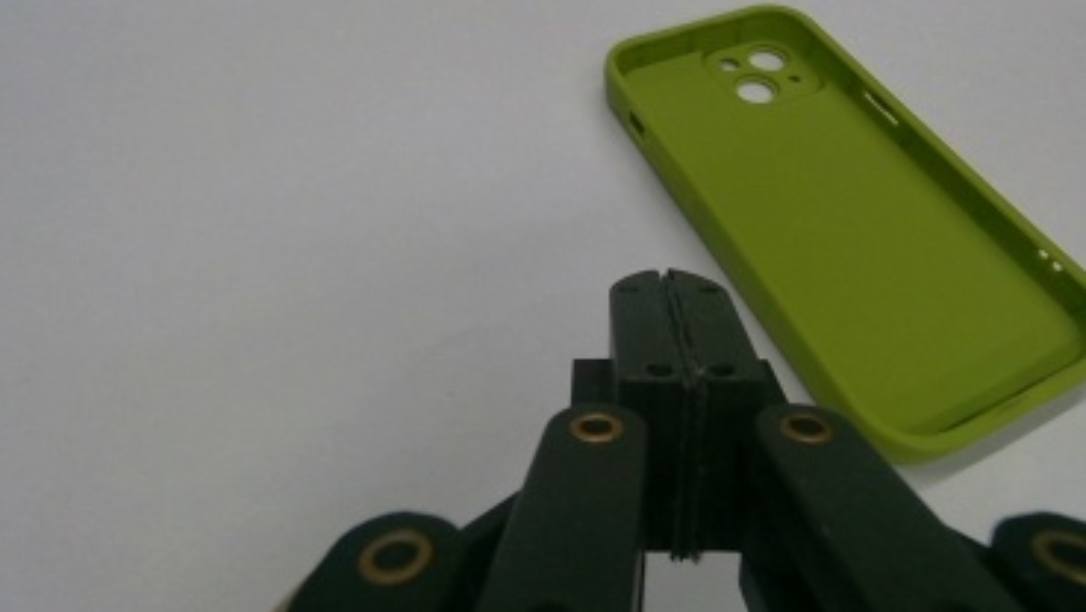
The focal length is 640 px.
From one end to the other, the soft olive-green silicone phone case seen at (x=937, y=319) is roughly 15.3 cm.
